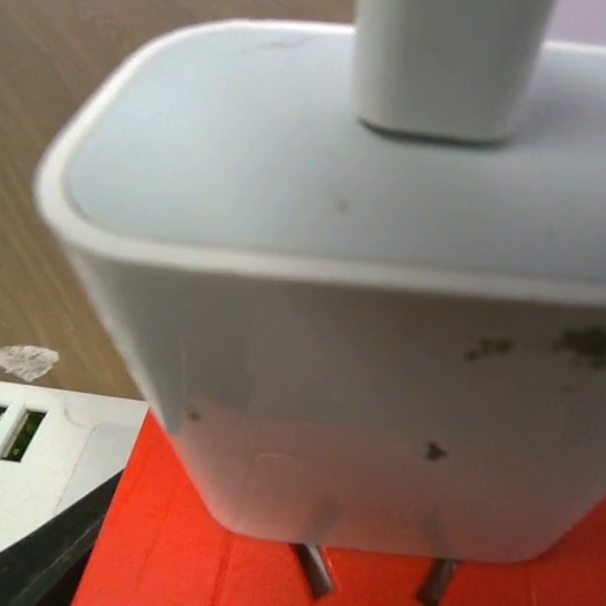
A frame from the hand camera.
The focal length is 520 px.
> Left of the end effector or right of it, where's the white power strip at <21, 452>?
left
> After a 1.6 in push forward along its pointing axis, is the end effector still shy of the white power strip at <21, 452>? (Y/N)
N
